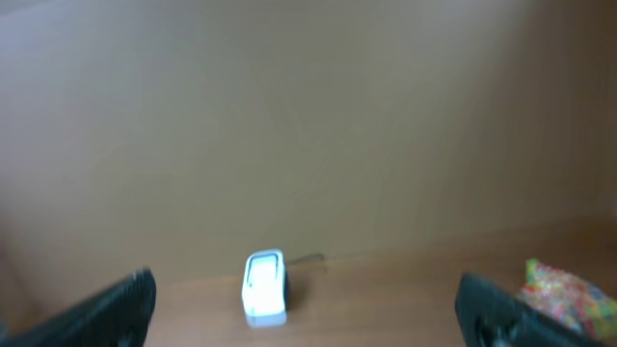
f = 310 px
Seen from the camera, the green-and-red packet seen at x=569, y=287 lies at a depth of 0.515 m.
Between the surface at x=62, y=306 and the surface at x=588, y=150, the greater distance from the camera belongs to the surface at x=62, y=306.
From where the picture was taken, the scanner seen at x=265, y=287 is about 0.673 m away.
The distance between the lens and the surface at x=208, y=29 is 0.634 m.
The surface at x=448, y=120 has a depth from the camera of 0.651 m.
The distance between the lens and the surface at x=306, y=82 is 0.652 m.
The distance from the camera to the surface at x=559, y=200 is 0.685 m.
